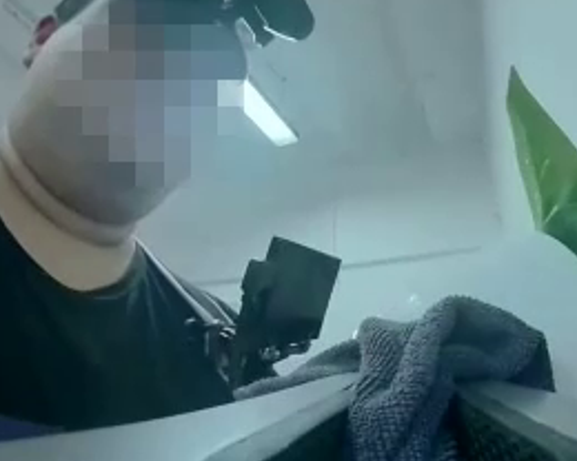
1. The point at (409, 32) — depth (metres)? Answer in JSON.
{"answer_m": 1.81}
2. Is the point at (362, 244) nearer the camera than the point at (513, 47) is? Answer in JSON.
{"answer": false}
3. Camera distance of the point at (300, 118) (metres)? Answer in JSON.
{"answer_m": 2.87}
4. What's the depth of the point at (476, 169) in this frame (metres)? Answer in JSON.
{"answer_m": 2.53}
